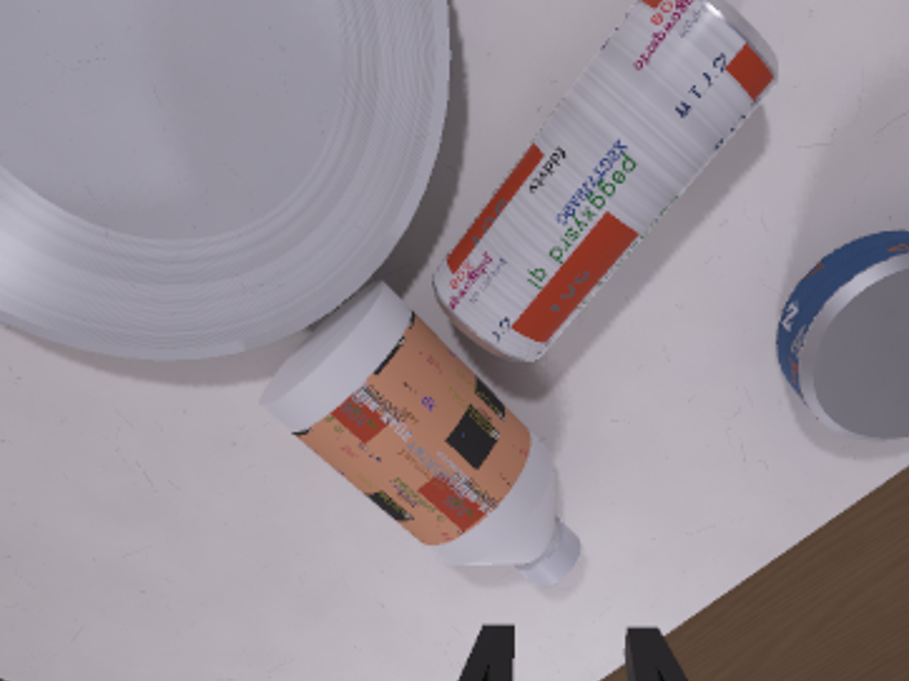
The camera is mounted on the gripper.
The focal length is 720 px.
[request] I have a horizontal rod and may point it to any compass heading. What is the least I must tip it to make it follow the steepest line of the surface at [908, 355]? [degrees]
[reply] 0
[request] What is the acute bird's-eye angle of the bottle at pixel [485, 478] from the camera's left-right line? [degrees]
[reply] 48
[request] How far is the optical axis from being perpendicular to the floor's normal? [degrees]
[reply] 65
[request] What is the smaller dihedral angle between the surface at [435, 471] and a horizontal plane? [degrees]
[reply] 15
